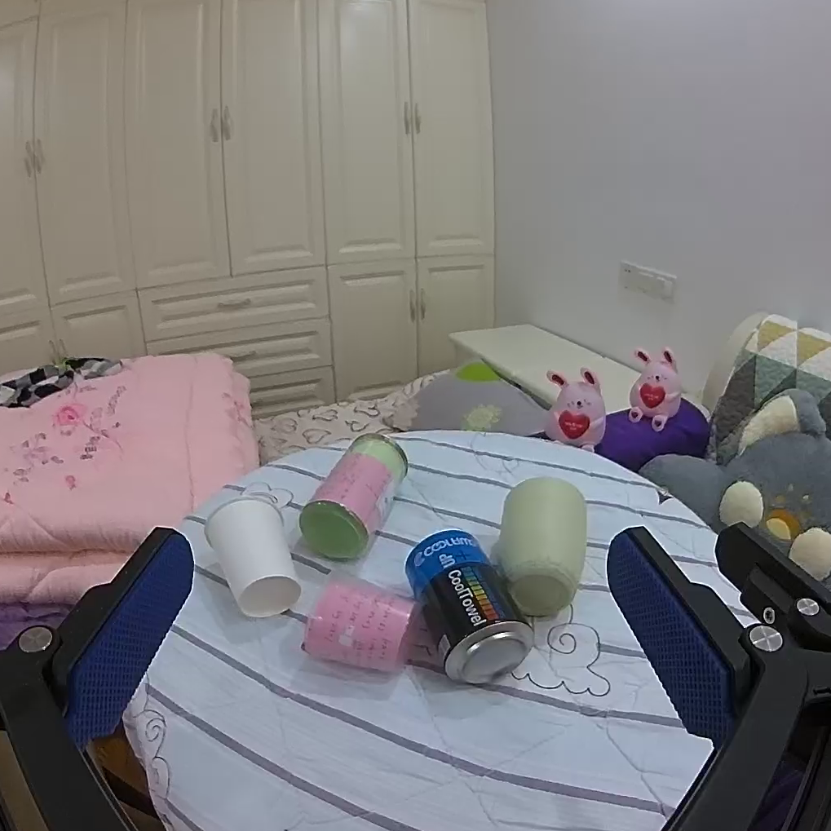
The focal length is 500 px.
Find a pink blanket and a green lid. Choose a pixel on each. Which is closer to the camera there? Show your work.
Pink blanket: at (33, 503), depth ≈ 73.0 cm
Green lid: at (328, 525), depth ≈ 42.7 cm
Comparison: 42.7 < 73.0
Answer: green lid
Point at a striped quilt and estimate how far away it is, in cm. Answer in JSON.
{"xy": [306, 783], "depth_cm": 22.9}
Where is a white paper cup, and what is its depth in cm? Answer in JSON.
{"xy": [246, 528], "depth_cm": 38.6}
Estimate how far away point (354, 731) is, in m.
0.269
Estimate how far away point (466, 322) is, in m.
2.332
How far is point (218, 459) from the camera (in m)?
1.007
